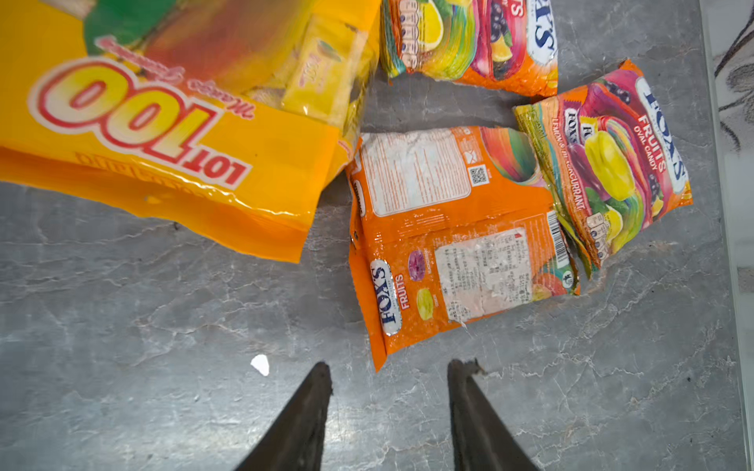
After img = np.fliplr(img), which side of the orange snack packet @ column 459, row 252 is the orange-yellow mango pack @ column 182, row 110 on, right or left? Answer: right
To bring the orange-yellow mango pack horizontally closer to the orange snack packet @ column 459, row 252, is moving it rightward in the image the wrong way? Answer: no
Suppose a laser rangefinder on the camera measures both. Which reflection returns sooner, the orange snack packet @ column 459, row 252 or the orange-yellow mango pack? Answer: the orange-yellow mango pack
If the orange snack packet @ column 459, row 252 were perfectly sharp in this shot, would any blur on the orange-yellow mango pack come from it being behind the focus or in front of the focus? Answer: in front of the focus
Imagine arms parked at each side of the frame. Which arm, right or left, would need to stretch less to reach the bag @ column 608, row 156? Answer: right
